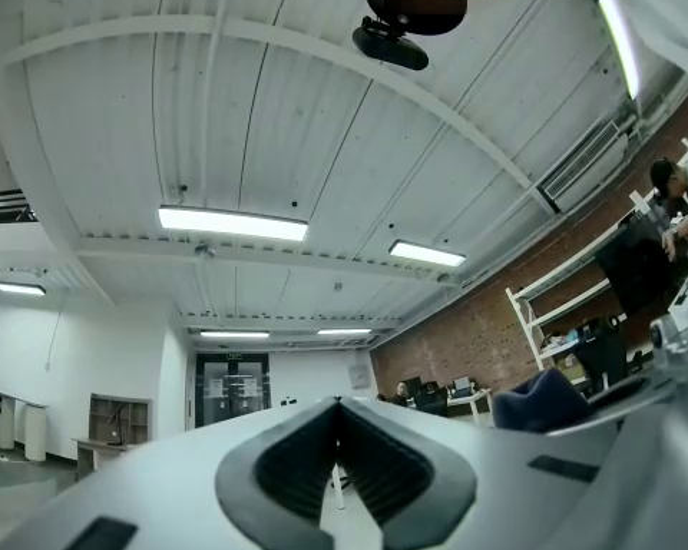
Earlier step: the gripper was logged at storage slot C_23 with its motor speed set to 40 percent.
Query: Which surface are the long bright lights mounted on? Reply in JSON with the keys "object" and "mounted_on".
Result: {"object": "long bright lights", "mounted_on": "ceiling"}
Query: Relative to the camera, is the surface at (500, 298) farther off than the surface at (466, 318)? Answer yes or no.
Result: No
Query: The brick wall located at (476, 340) closer than 800 centimeters to the lens? Answer yes or no.
Result: Yes
Query: How much distance separates the camera from the surface at (255, 308)? Tell me briefly.
Result: I'd say 373 centimeters.
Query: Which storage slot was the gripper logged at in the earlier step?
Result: The gripper was logged at storage slot C_23.
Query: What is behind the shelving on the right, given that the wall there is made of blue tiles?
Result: It's brown brick, not blue tiles.
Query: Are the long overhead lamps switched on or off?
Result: Switched on.
